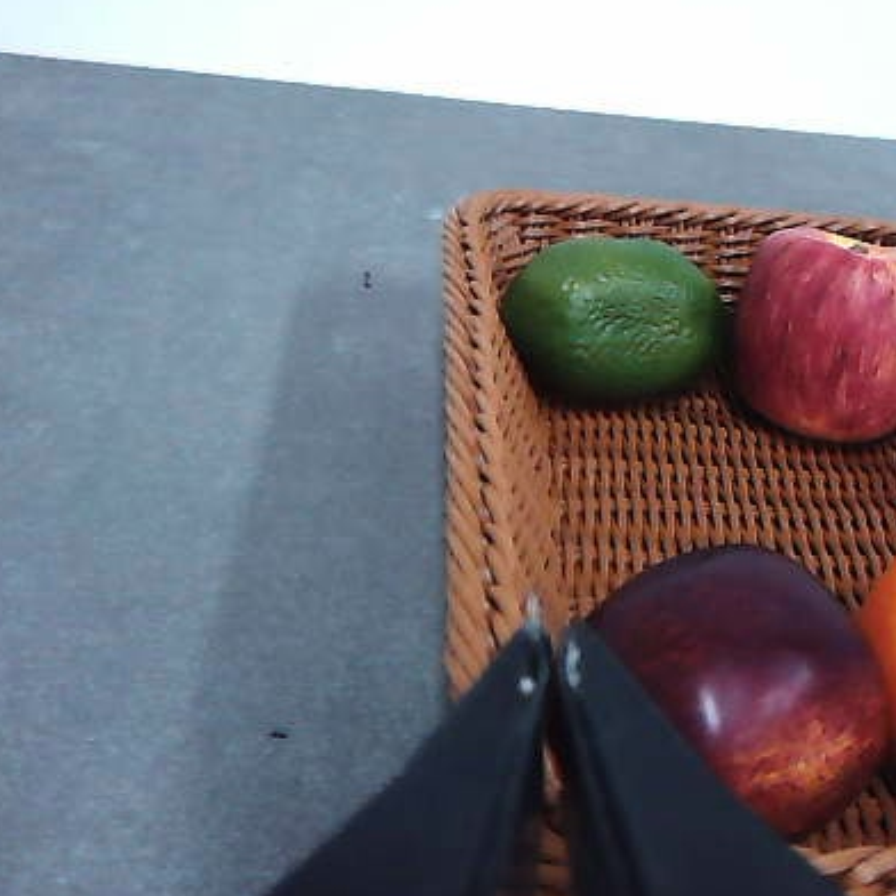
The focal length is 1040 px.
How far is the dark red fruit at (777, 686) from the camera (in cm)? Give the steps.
True size ≈ 5.7 cm
Endpoints: (668, 563), (863, 784)
Size in pixels = √((863 − 668)² + (784 − 563)²) = 295 px
Distance = focal length × true size ÷ size in pixels = 1040 × 5.7 ÷ 295 = 20.1 cm
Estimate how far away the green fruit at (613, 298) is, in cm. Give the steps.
True size ≈ 5.8 cm
Endpoints: (613, 238), (613, 403)
Size in pixels = 403 − 238 = 165 px
Distance = focal length × true size ÷ size in pixels = 1040 × 5.8 ÷ 165 = 36.6 cm
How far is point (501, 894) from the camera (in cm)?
8.5
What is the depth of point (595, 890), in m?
0.09
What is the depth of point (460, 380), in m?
0.28
